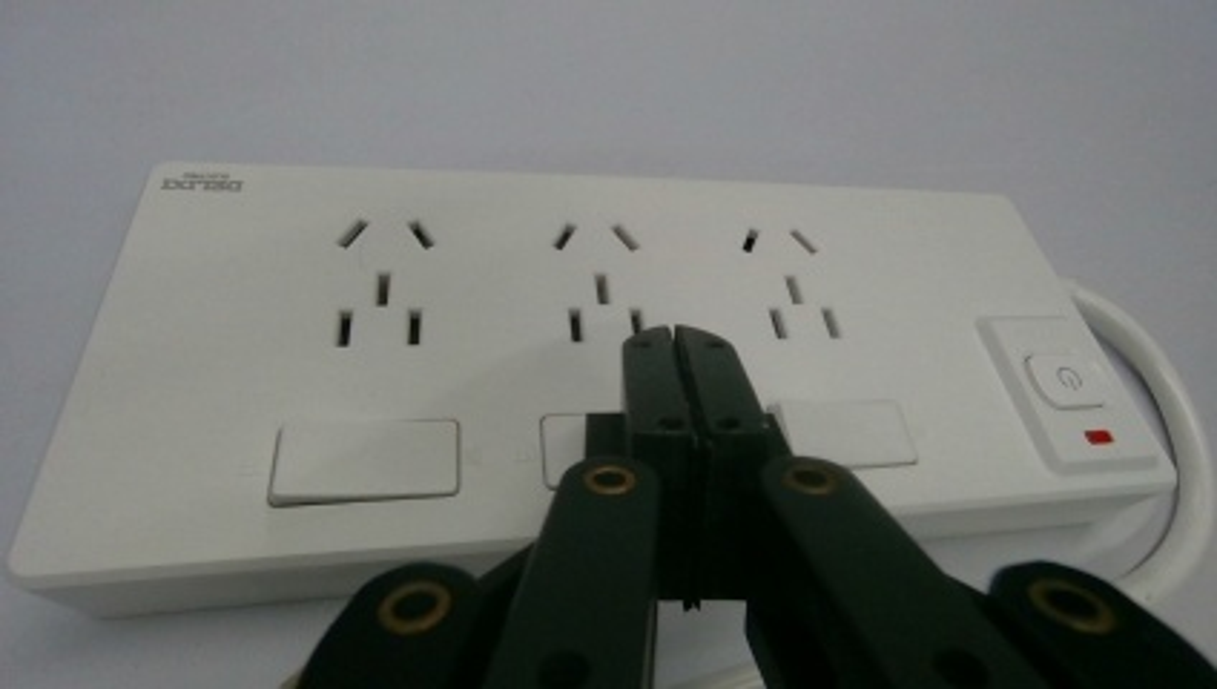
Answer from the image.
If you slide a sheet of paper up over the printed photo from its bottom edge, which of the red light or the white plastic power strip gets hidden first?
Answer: the red light
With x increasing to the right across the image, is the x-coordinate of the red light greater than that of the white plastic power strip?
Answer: yes
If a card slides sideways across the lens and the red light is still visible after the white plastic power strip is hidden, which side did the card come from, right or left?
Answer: left
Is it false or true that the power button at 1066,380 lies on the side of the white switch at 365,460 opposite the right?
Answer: false
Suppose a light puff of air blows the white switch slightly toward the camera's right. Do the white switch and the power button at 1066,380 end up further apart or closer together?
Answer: closer together
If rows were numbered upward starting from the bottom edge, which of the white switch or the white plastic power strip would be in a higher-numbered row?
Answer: the white plastic power strip
